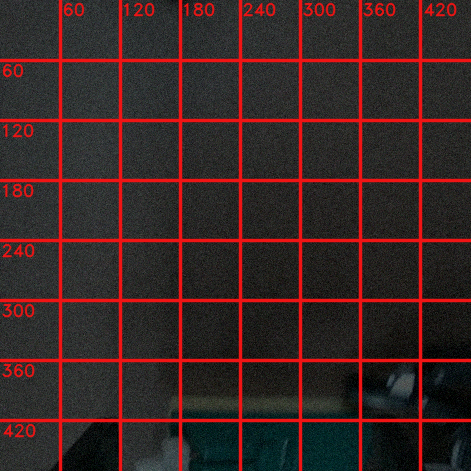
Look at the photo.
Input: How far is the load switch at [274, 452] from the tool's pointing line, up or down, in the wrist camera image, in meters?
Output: 0.05 down
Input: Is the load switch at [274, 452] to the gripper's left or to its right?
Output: right
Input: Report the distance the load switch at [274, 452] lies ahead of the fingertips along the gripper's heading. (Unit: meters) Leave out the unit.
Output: 0.08
